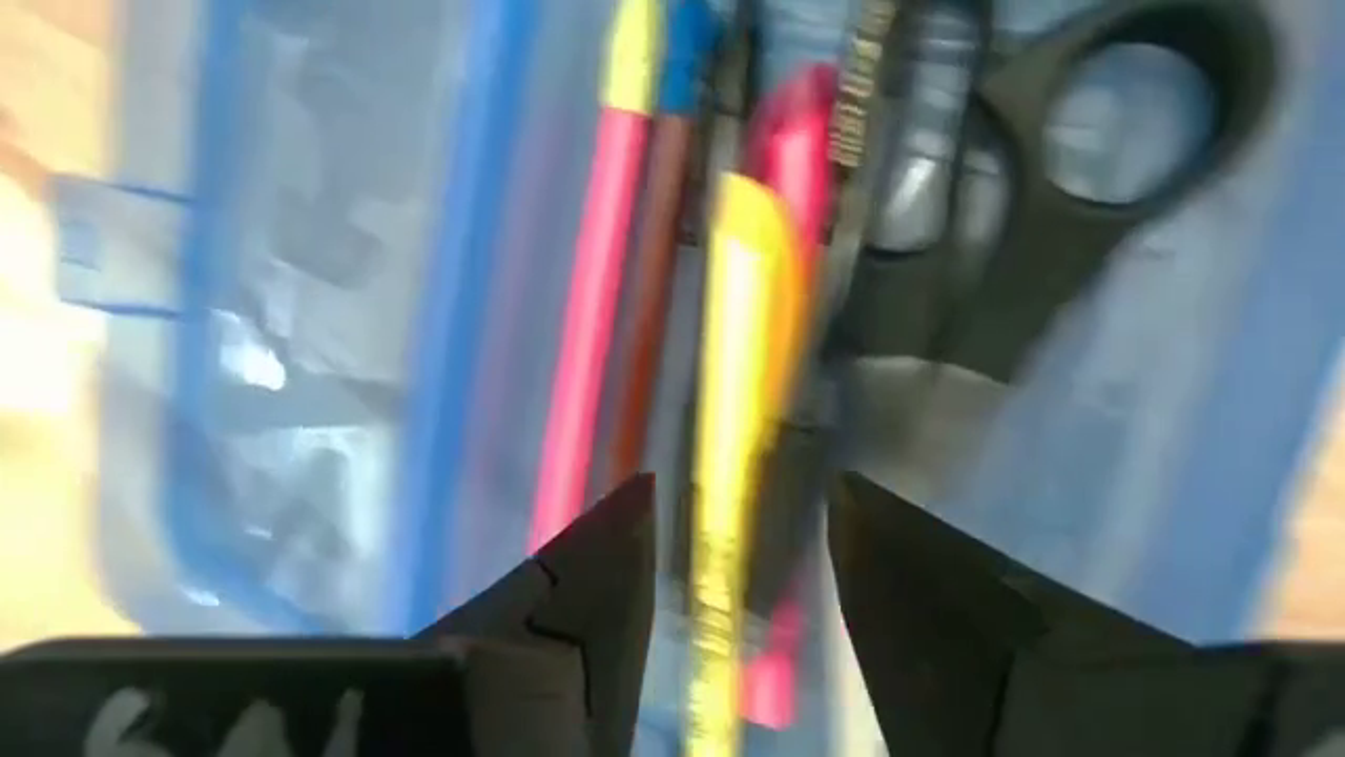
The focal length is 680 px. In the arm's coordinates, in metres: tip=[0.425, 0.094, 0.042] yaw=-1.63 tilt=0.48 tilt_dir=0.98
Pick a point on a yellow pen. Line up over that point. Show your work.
Yellow pen: at (734, 360)
Spot straight below the gripper: (768, 478)
Gap right in the picture ≈ -0.006 m
Gap up in the picture ≈ 0.021 m
Picture right, in the arm's axes = (cos(yaw), sin(yaw)) = (cos(-1.63), sin(-1.63)) = (-0.059, -0.998)
Picture up, in the arm's axes = (-sin(yaw), cos(yaw)) = (0.998, -0.059)
Move = gap right * picture right + gap up * picture up = -0.006 * (-0.059, -0.998) + 0.021 * (0.998, -0.059) = (0.021, 0.005) m
Goal = tip + move = (0.425, 0.094) + (0.021, 0.005) = (0.446, 0.099) m
Length of the move = sqrt(0.021^2 + 0.005^2) = 0.022 m
Lined up before moving (within 0.02 m)? 0.022 >= 0.02, so no
